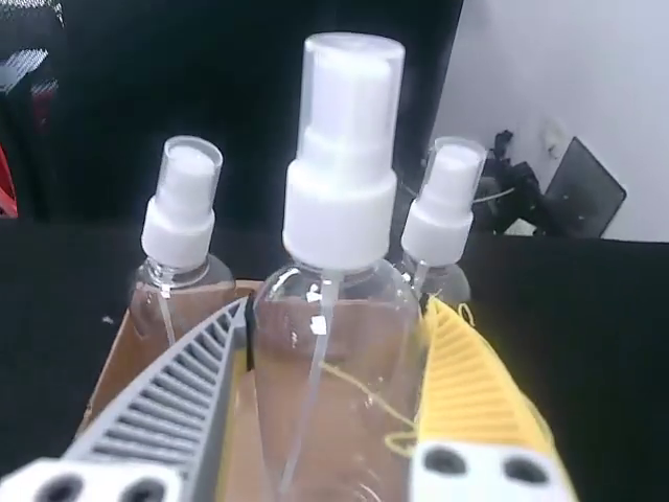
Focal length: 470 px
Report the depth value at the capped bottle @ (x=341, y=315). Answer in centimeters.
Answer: Roughly 10.8 cm.
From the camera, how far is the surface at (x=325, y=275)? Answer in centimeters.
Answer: Close to 10.9 cm.
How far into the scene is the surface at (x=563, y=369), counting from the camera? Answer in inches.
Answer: Roughly 11.5 in from the viewpoint.
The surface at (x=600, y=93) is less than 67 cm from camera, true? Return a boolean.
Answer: false
